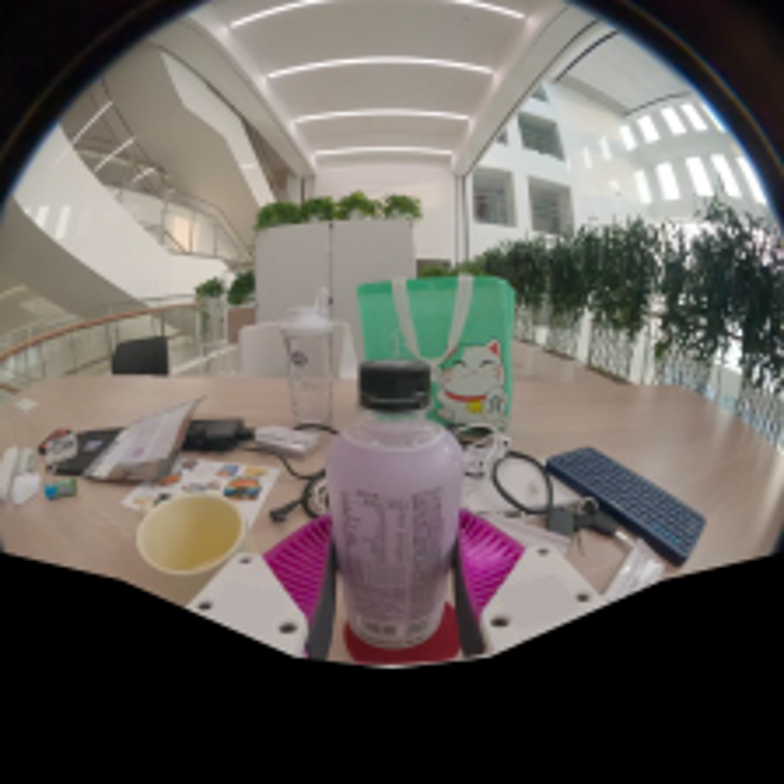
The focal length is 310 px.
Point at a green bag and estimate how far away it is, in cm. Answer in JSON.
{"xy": [463, 323], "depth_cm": 46.7}
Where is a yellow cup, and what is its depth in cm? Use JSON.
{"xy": [187, 533], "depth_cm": 19.4}
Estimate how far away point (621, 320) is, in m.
2.19
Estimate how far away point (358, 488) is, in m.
0.10
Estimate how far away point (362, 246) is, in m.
2.65
